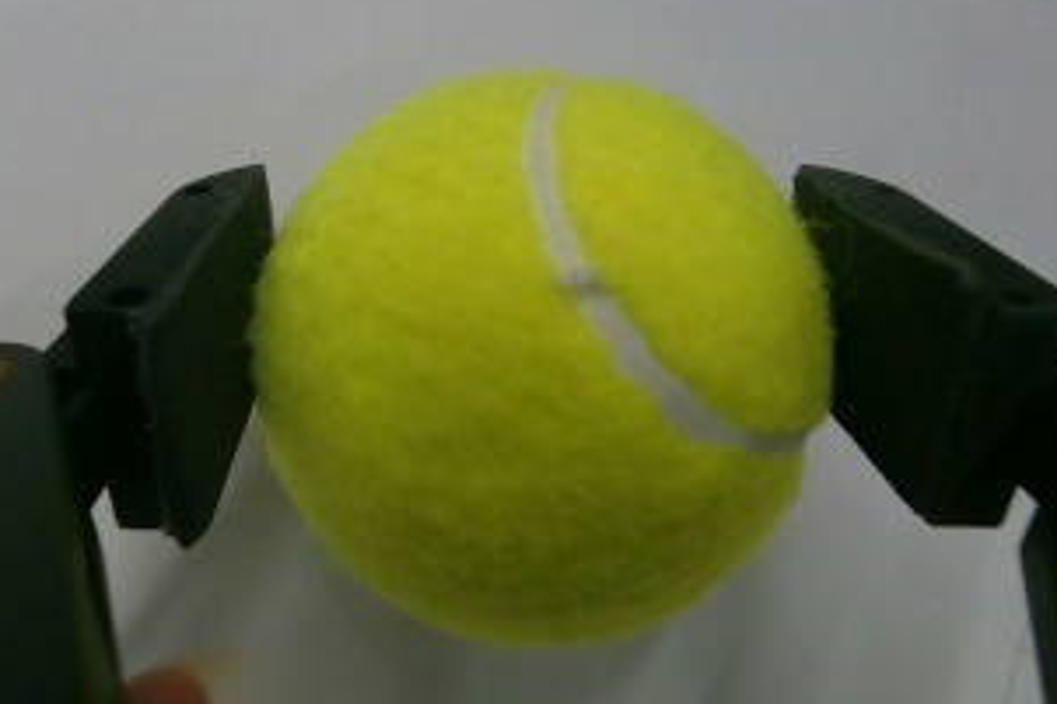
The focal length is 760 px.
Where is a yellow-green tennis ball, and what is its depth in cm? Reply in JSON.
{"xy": [544, 323], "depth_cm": 7.0}
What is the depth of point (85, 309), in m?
0.072
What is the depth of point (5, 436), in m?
0.064
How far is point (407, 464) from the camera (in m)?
0.073
